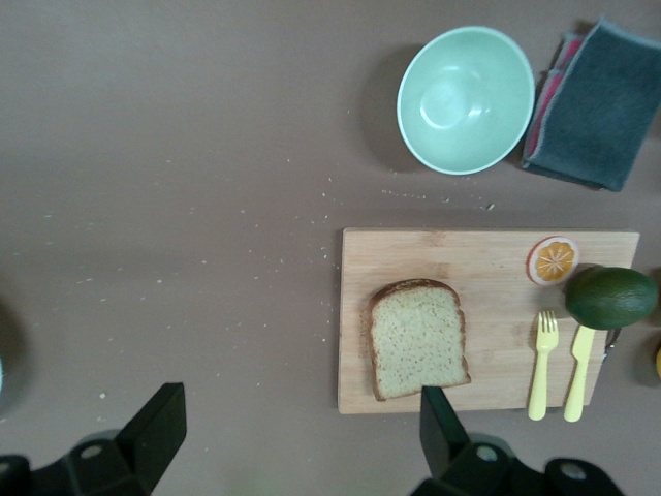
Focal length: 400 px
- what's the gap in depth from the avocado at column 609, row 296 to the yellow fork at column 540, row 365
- 3.4 inches
